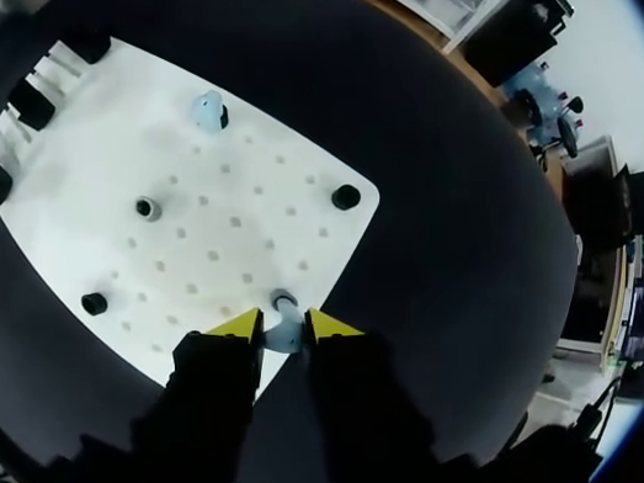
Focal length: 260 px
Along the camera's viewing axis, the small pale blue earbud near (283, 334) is 9.8 cm out.
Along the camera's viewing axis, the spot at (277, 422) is 12.8 cm out.
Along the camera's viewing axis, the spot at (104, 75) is 10.0 cm out.
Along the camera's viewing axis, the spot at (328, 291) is 13.8 cm out.
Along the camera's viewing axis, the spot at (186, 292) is 11.7 cm out.
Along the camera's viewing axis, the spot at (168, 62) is 11.5 cm out.
